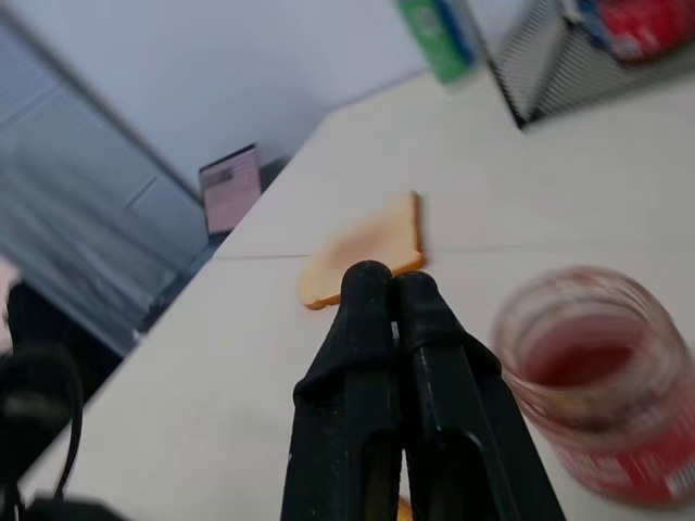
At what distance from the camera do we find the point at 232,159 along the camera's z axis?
3.559ft

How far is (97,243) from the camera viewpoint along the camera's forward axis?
48.05 inches

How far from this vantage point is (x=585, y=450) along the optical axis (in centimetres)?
13.7

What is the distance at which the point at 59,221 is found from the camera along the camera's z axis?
3.827 feet

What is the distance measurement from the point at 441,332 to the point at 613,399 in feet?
0.283

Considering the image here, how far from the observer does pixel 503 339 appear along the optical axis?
0.151 metres

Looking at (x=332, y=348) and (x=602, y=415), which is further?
(x=602, y=415)

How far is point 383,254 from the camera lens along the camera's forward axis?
1.200 ft

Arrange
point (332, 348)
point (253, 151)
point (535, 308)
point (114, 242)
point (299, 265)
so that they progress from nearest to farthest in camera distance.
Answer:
point (332, 348) < point (535, 308) < point (299, 265) < point (253, 151) < point (114, 242)

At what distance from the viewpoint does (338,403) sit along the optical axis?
6.3 centimetres

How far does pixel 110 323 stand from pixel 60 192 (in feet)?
1.281

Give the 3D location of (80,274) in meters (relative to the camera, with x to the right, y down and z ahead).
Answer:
(-0.724, 0.035, 1.182)

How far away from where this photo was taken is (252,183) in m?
1.032

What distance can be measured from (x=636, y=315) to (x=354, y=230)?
12.23 inches

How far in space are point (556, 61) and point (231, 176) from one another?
83.5 centimetres

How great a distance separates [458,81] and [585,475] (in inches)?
19.01

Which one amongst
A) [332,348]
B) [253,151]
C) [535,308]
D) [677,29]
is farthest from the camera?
[253,151]

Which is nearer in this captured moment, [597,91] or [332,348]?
[332,348]

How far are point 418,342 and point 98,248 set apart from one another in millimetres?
1352

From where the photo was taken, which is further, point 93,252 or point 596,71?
point 93,252

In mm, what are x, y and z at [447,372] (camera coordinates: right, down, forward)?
(16, 16, 63)

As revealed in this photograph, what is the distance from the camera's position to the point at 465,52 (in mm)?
512

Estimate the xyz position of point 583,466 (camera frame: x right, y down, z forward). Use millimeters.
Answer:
(82, 70, 145)
